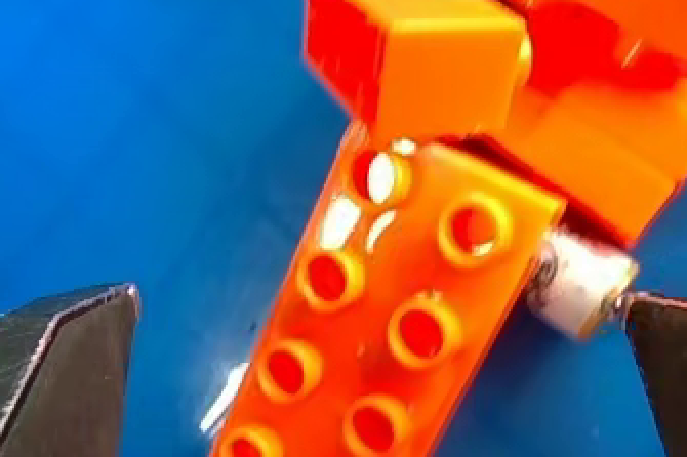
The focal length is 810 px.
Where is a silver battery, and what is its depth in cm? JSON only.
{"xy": [585, 275], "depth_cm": 11.6}
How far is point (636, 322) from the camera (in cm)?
11.2
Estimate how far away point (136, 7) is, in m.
0.165
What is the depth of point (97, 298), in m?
0.096
